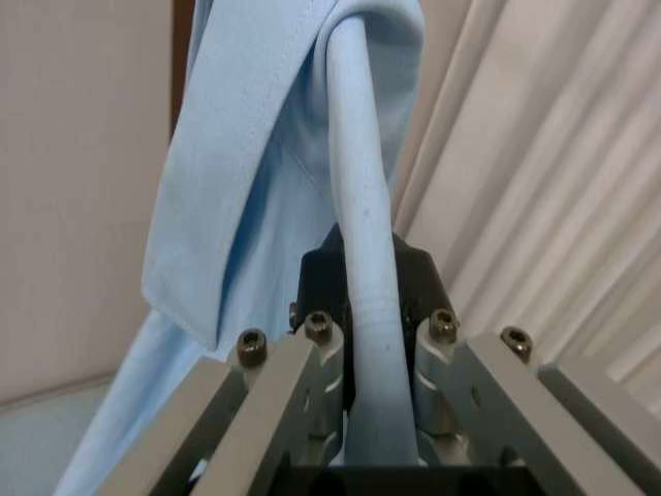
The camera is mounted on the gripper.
how far away is the surface at column 28, row 471 from the camera in this shot
In millimetres, please.
Roughly 424 mm
What depth does the camera see the surface at column 159, row 142 at? In millimetres, please.
Roughly 389 mm
Which of the surface at column 72, row 423 or the surface at column 356, row 65 is the shorter distance from the camera?
The surface at column 356, row 65
Straight-line distance, the surface at column 28, row 471 to the surface at column 72, row 423? In millimetres, please.
Roughly 56 mm
